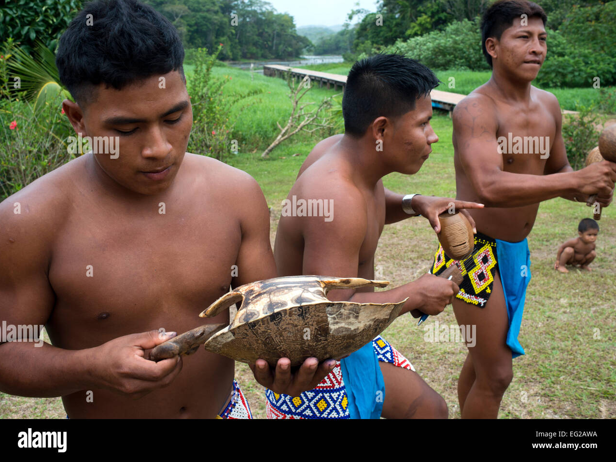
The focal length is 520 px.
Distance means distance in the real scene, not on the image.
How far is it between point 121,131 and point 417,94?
1.30 meters

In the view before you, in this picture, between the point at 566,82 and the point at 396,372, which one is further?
the point at 566,82

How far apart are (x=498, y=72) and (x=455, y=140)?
48 centimetres

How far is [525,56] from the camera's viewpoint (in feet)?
9.69

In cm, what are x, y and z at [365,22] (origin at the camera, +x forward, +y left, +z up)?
(4385, -480, 1745)

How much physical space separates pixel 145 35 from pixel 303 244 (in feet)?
3.35

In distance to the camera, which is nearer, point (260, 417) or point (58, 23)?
point (260, 417)

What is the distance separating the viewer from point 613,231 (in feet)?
21.6

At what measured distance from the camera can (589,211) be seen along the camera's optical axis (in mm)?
7320

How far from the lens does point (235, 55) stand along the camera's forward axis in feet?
189

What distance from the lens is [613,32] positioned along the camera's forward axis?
2109 cm

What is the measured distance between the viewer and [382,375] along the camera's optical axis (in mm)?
2209

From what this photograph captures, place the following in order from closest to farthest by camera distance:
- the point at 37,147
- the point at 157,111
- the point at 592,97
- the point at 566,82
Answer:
the point at 157,111 < the point at 37,147 < the point at 592,97 < the point at 566,82

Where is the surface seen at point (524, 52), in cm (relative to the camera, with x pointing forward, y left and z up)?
(296, -122, 101)

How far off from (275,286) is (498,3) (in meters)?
2.57

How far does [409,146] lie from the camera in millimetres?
2252

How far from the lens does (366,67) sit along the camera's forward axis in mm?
2356

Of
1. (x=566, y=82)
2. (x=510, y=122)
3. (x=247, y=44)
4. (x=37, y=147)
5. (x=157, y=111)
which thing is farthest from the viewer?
(x=247, y=44)

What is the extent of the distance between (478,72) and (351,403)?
23649mm

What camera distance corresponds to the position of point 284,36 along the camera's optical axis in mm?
68997

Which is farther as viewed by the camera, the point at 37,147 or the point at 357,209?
the point at 37,147

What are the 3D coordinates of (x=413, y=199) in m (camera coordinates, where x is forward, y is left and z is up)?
(2.64, -0.53, 0.16)
